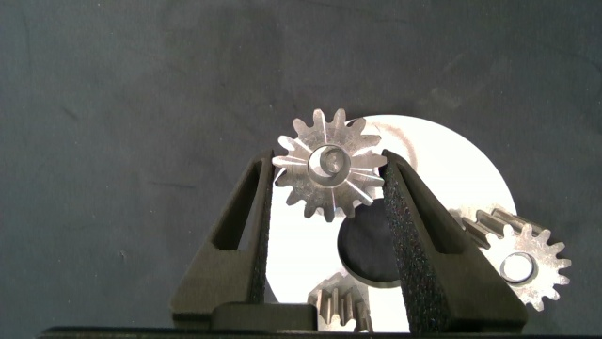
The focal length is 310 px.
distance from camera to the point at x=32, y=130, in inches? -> 7.4 inches
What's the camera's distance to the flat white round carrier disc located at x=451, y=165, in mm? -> 156 millimetres
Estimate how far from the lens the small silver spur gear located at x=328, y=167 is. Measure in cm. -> 11.3 centimetres
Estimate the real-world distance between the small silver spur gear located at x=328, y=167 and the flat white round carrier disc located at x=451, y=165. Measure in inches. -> 3.1 inches
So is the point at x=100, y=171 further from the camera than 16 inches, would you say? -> nope
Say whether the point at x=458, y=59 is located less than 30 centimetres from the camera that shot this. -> yep
